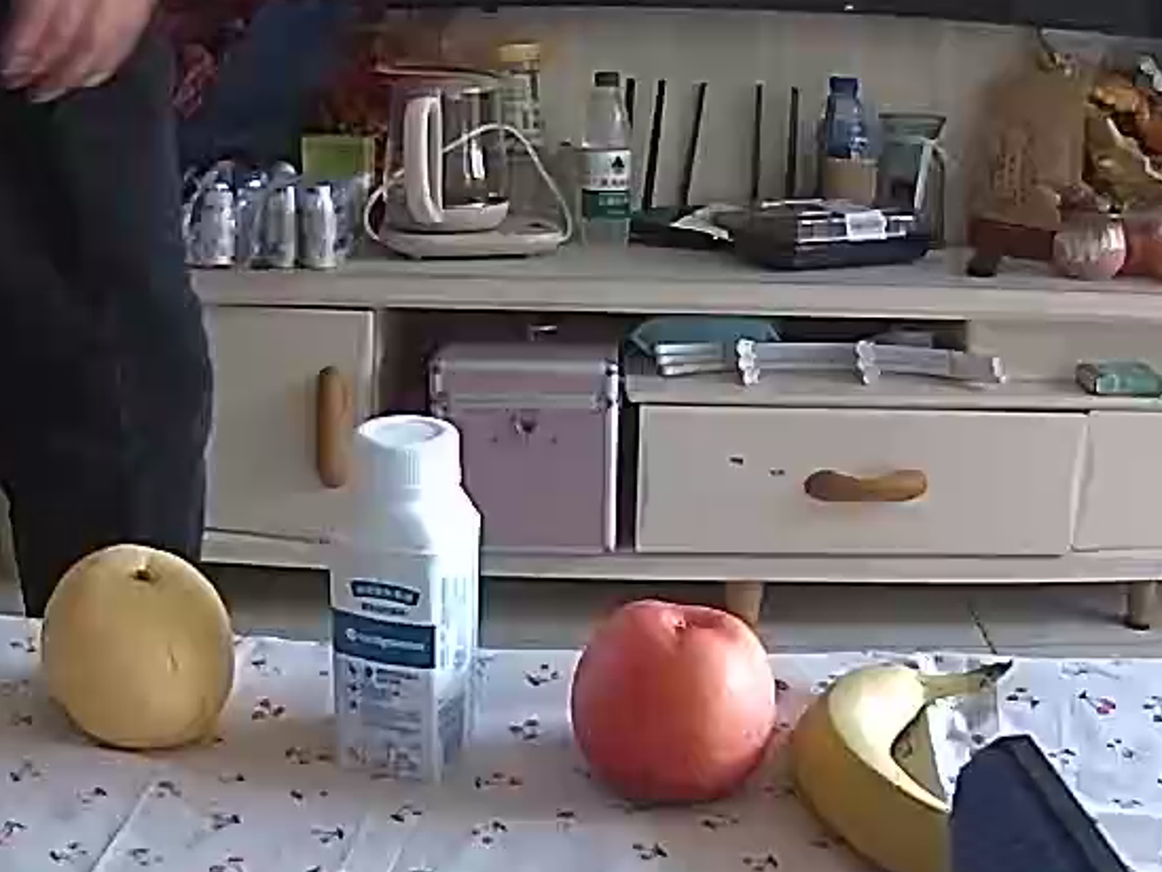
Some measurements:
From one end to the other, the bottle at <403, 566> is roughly 14.0 centimeters.
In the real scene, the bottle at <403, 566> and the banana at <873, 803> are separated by 18.7 centimeters, point to point.
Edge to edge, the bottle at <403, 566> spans 5.4 centimeters.
